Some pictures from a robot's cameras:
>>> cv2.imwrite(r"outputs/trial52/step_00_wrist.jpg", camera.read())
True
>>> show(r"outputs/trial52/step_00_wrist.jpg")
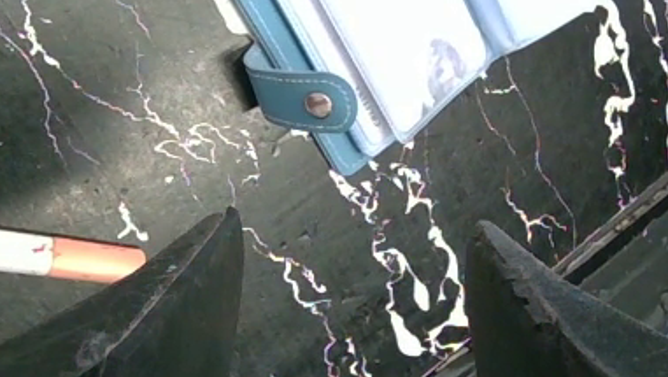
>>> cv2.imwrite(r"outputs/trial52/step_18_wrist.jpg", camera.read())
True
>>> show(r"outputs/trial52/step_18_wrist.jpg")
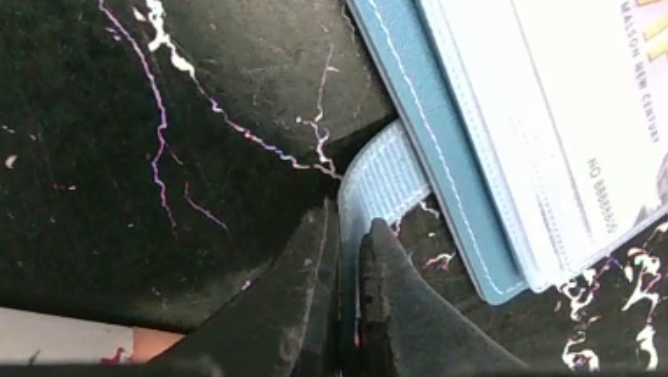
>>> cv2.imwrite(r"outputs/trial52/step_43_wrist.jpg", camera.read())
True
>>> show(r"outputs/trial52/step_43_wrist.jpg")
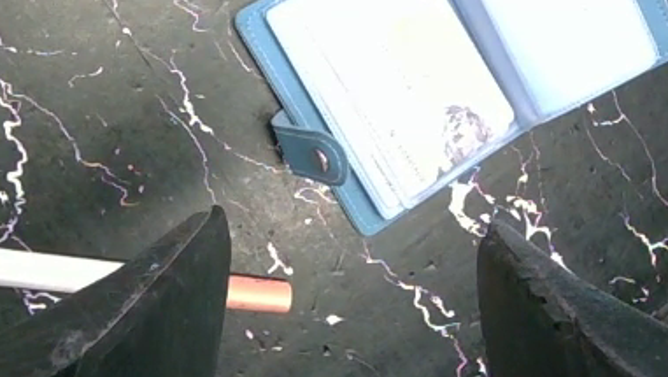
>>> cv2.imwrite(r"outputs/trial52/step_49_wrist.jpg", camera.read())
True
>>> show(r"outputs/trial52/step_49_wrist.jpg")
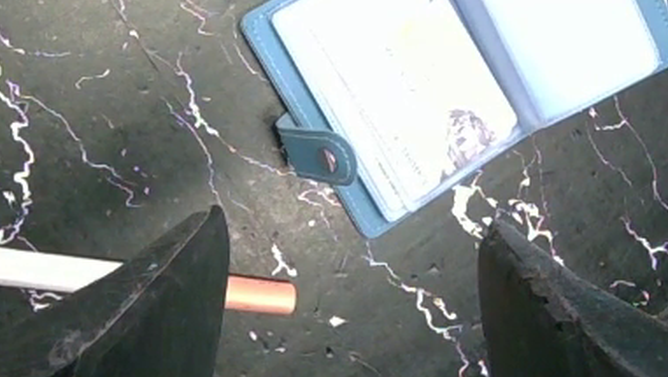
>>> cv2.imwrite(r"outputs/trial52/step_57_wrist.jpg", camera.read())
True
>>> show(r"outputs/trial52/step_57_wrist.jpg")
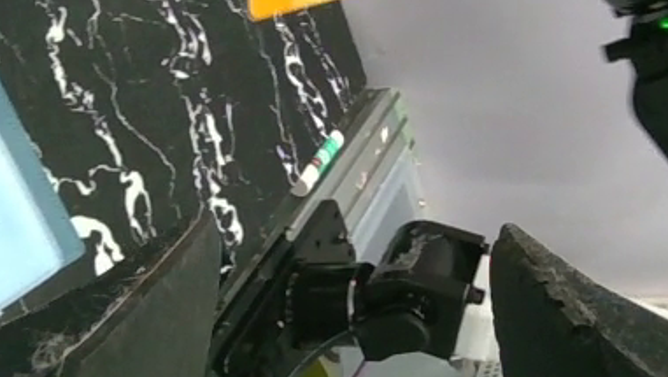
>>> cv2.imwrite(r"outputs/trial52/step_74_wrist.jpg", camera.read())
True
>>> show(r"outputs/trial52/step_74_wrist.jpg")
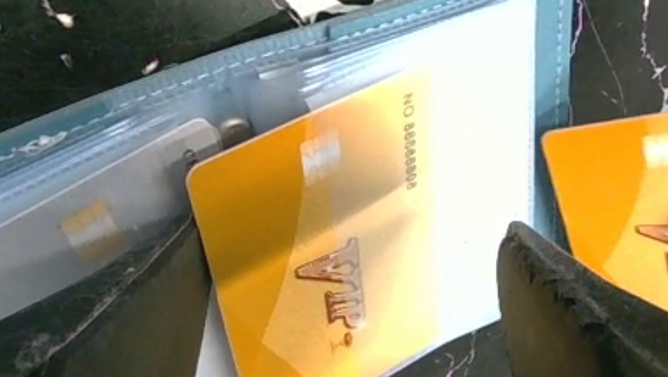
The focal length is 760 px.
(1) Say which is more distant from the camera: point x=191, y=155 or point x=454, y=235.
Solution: point x=454, y=235
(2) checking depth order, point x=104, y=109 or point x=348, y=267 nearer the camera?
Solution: point x=104, y=109
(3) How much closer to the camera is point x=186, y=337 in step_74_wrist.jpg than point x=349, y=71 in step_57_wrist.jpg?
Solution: 580 millimeters
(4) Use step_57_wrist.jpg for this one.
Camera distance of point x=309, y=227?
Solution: 616 millimeters
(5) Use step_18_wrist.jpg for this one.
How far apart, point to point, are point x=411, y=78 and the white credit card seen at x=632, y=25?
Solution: 46 millimeters
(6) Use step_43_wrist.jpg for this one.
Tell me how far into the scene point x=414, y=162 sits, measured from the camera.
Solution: 303 millimeters
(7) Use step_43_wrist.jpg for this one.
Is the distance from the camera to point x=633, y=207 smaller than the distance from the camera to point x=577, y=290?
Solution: no
